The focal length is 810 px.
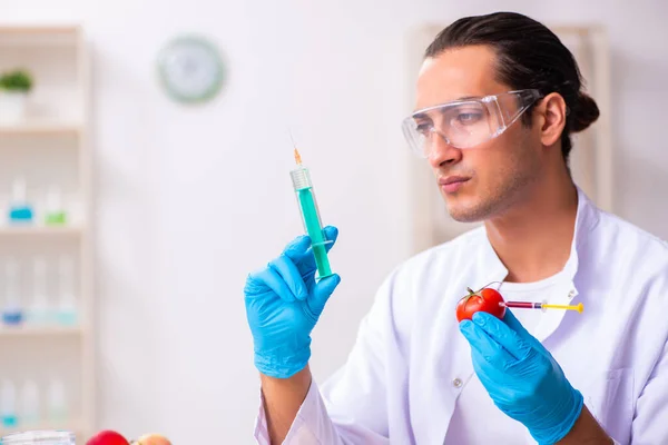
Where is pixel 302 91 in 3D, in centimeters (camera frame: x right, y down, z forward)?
(-14, -59, 366)

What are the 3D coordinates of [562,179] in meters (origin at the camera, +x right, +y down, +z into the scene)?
(0.50, -0.09, 1.76)

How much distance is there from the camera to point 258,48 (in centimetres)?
365

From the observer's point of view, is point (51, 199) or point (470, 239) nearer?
point (470, 239)

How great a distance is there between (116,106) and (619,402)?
2704 mm

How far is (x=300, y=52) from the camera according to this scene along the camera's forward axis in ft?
12.0

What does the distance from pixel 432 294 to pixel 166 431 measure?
223cm

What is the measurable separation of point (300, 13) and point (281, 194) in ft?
2.71

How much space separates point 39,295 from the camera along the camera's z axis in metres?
3.51

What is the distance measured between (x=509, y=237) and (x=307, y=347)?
537 mm

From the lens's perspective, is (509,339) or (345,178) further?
(345,178)

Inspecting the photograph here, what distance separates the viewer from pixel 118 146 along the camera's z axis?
3596 millimetres

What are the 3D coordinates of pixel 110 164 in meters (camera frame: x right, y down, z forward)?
(-1.00, -0.26, 3.60)

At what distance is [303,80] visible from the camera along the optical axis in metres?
3.66

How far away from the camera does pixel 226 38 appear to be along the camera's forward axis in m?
3.64

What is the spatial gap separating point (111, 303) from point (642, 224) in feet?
8.06

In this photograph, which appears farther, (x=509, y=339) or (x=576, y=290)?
(x=576, y=290)

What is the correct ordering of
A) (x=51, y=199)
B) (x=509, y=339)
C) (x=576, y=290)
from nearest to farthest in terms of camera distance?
1. (x=509, y=339)
2. (x=576, y=290)
3. (x=51, y=199)

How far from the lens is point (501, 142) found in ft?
5.43

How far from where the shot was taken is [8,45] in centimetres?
355

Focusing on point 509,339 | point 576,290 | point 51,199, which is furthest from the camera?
point 51,199

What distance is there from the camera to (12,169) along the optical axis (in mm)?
3553

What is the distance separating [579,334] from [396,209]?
7.00 ft
